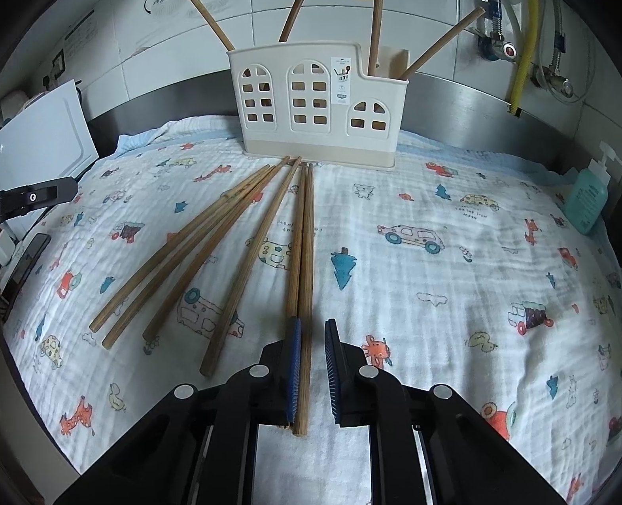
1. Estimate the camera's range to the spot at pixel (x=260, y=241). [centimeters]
17.7 cm
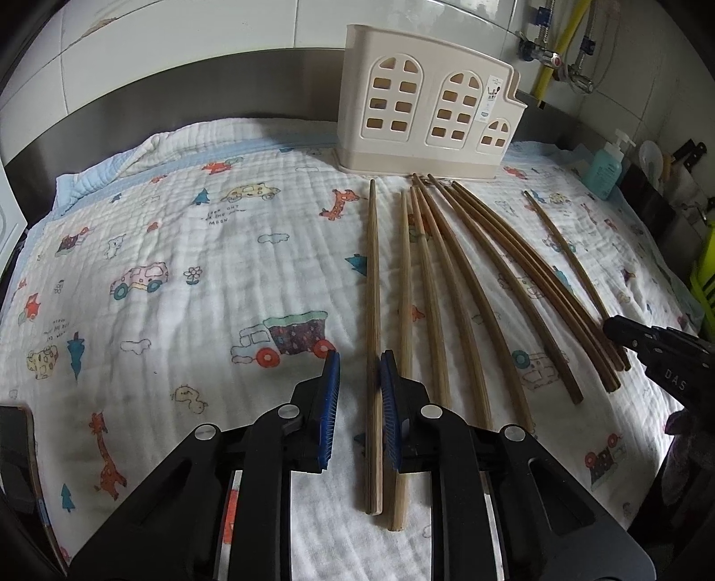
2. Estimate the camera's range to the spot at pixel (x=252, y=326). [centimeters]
13.8 cm
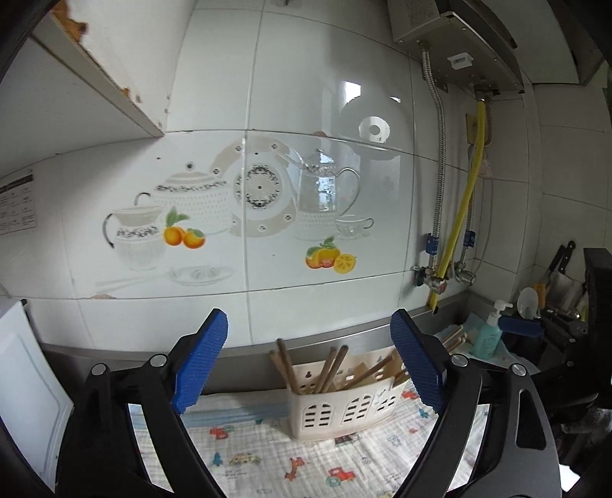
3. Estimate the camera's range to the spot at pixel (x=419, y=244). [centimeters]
48.8 cm
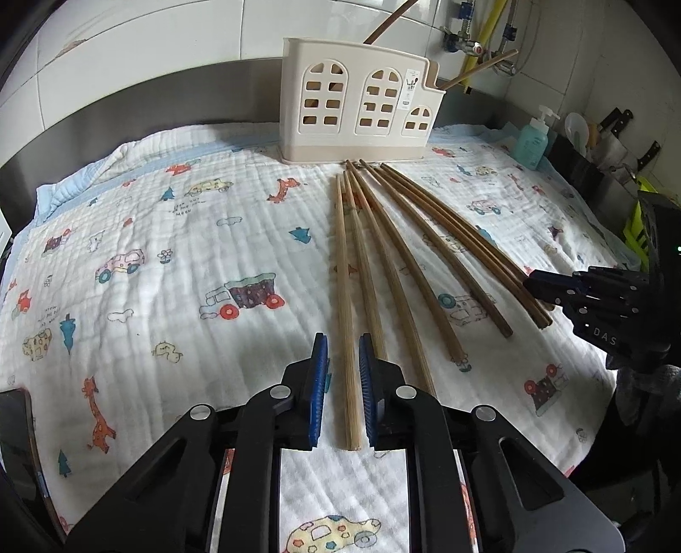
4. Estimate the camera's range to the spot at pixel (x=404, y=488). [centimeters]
9.7 cm
